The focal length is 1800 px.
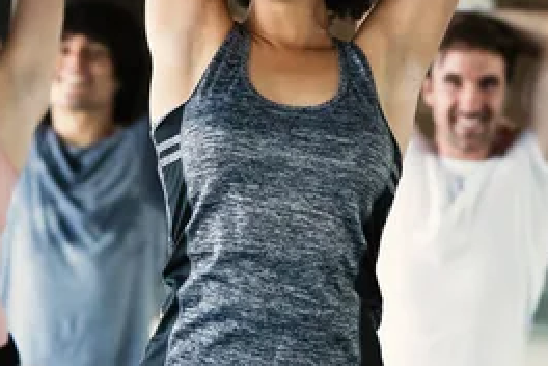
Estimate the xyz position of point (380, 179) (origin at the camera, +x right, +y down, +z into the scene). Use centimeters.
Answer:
(12, 0, 205)

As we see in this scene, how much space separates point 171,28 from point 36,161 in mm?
1846

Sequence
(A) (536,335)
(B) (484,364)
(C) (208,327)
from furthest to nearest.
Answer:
(A) (536,335)
(B) (484,364)
(C) (208,327)

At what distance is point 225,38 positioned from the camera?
2126 millimetres

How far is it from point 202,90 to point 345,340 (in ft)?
1.08

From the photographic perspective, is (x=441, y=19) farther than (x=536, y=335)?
No

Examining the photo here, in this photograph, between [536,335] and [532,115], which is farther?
[536,335]

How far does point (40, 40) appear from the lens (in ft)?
10.3

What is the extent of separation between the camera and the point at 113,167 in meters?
3.86

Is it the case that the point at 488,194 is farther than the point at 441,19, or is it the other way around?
the point at 488,194

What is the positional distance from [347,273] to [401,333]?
1463 mm

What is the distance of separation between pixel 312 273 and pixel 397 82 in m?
0.32

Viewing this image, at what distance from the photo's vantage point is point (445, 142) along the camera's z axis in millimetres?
3630

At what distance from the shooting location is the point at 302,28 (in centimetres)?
221

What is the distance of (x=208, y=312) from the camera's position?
1962 mm

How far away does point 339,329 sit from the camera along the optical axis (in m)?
1.98

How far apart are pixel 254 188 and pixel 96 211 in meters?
1.87

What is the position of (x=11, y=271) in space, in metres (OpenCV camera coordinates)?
(-0.56, 0.19, 3.87)

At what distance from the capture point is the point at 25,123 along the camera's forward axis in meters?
3.05

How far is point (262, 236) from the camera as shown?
1.97 metres

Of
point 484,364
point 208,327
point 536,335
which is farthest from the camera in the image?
point 536,335

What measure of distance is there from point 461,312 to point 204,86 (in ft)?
4.81

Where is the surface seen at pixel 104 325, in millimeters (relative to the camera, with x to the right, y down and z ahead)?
(-353, 297, 3772)
